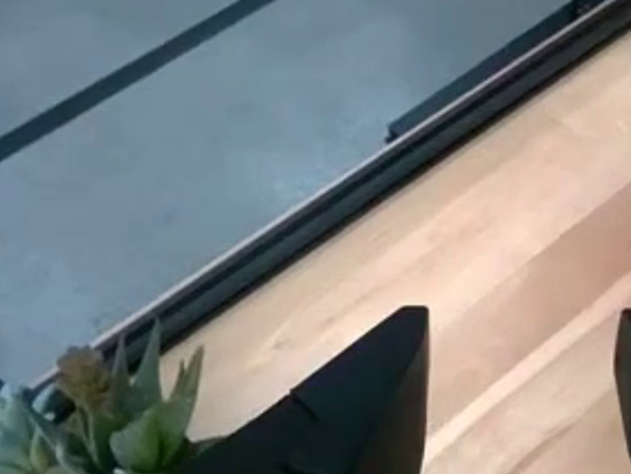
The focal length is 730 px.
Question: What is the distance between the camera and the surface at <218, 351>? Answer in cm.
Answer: 48.7 cm

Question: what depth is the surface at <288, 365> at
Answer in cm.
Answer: 47.1 cm

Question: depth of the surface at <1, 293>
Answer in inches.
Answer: 64.8 in

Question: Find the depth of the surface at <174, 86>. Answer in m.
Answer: 1.882 m

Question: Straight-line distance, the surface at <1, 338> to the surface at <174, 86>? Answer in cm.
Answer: 69.8 cm

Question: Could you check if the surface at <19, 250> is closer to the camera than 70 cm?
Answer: no

